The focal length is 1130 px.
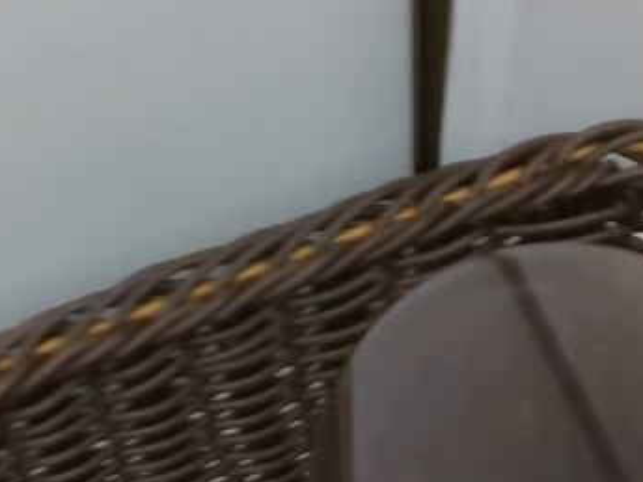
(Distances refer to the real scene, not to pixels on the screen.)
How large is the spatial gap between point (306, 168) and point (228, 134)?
28mm

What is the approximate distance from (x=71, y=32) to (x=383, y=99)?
87 millimetres

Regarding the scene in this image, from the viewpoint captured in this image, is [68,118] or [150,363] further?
[68,118]

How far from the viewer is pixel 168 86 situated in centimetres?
27.0

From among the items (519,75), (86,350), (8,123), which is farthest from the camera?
(519,75)

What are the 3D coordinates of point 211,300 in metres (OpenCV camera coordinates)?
(-0.023, 0.012, 0.233)

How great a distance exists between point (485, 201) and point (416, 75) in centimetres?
6.7

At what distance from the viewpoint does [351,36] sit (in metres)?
0.28

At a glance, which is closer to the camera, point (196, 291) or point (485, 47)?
point (196, 291)

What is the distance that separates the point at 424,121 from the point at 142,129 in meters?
0.08

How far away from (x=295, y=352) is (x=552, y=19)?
0.11m

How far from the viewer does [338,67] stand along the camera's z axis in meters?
0.28

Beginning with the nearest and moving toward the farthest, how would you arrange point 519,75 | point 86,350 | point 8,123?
point 86,350
point 8,123
point 519,75

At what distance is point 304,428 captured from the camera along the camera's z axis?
0.855ft

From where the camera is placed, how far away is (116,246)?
0.30m

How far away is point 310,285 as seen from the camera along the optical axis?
0.24 m

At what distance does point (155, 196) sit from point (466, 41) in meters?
0.09

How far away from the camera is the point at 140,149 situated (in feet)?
0.93

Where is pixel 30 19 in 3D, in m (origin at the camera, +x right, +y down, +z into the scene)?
(-0.062, -0.047, 0.242)

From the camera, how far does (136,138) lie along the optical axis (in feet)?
0.92

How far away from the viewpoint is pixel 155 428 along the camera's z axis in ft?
0.81

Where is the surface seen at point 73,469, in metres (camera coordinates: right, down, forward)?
(-0.054, 0.050, 0.244)

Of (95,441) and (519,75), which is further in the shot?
(519,75)
